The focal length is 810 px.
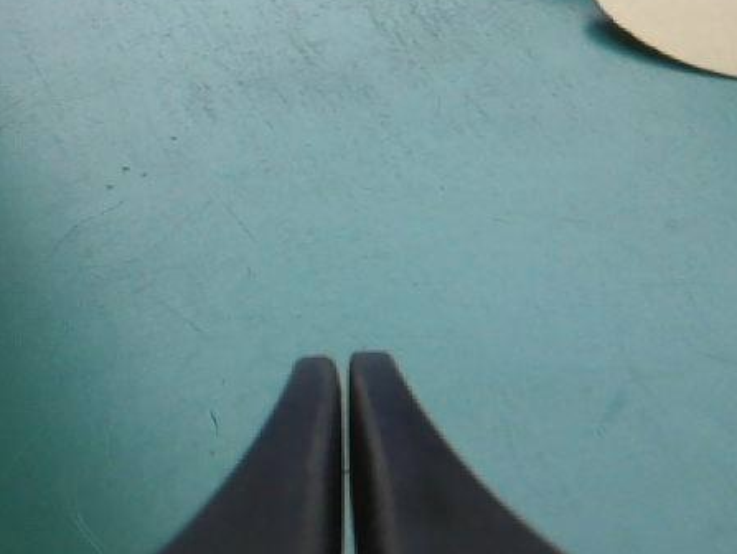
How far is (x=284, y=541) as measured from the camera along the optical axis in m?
0.074

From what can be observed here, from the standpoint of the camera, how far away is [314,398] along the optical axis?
0.336ft

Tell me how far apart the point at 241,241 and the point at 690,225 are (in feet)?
0.657

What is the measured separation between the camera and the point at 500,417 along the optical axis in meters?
0.310

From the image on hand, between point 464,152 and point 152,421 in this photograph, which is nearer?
point 152,421

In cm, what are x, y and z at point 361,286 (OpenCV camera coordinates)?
(-0.3, 0.4, 34.9)

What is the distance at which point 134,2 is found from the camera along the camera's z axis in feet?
1.640

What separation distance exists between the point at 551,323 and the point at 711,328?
2.42 inches

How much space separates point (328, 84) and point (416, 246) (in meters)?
0.128

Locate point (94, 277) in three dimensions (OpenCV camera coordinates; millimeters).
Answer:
(-120, 0, 354)

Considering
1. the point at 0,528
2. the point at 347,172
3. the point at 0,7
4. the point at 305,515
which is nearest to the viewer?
the point at 305,515

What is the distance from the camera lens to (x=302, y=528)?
0.077m

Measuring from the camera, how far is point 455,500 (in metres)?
0.081

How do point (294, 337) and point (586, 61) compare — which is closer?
point (294, 337)

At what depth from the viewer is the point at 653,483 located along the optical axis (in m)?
0.294

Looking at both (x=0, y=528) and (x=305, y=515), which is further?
(x=0, y=528)

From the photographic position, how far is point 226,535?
76 millimetres

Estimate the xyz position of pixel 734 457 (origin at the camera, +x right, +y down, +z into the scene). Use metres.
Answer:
(0.127, 0.062, 0.300)

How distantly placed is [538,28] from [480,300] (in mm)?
209

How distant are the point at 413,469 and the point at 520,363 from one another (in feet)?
0.802

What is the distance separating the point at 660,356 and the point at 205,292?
0.185 metres

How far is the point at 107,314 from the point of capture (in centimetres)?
34.2

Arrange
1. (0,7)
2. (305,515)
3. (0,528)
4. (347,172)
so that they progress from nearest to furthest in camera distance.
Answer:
(305,515)
(0,528)
(347,172)
(0,7)
